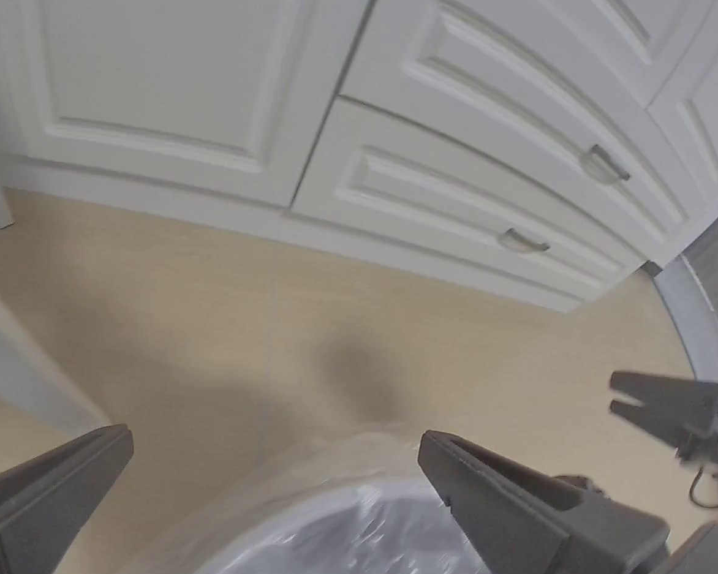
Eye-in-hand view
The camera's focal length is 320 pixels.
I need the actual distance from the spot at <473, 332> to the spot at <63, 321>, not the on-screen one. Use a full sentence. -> The distance of the spot at <473, 332> from the spot at <63, 321> is about 26.0in.
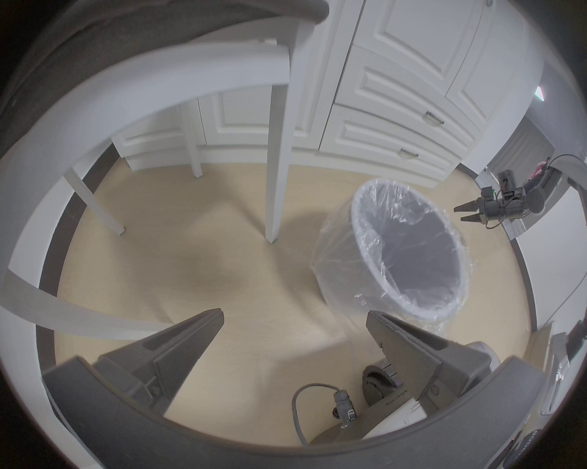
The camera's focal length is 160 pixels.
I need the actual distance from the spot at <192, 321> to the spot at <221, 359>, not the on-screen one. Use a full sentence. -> The distance of the spot at <192, 321> from the spot at <221, 359> is about 12.2in.
